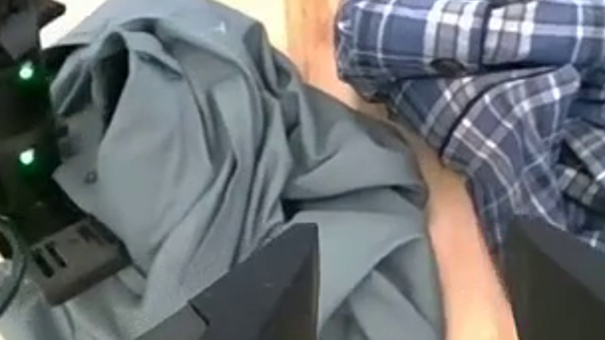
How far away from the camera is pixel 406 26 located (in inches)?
13.42

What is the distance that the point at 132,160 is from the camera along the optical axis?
30.8 centimetres

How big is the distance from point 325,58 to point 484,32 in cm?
20.5

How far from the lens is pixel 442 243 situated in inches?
17.07

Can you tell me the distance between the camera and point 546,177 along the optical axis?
31.9 centimetres

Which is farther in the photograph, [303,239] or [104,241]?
[104,241]

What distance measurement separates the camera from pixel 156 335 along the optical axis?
0.227 feet

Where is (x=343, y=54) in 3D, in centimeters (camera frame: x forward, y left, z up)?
(39.6, -2.6, 7.2)

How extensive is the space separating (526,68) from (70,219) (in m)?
0.240

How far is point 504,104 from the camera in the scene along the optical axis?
0.324m

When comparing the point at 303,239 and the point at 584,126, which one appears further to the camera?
the point at 584,126

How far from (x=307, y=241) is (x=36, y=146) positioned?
244 mm

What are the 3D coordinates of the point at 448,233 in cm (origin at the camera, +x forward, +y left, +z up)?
(43.5, -10.0, -4.3)

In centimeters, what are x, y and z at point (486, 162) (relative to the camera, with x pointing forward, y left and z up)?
(35.2, -10.3, 0.5)

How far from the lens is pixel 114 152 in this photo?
30.7 cm

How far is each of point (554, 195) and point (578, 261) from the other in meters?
0.252

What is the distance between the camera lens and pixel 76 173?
31.7 centimetres

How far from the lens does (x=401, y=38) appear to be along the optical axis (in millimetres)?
345

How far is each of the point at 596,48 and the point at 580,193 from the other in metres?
0.084

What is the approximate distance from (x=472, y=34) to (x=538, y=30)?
3.3 cm
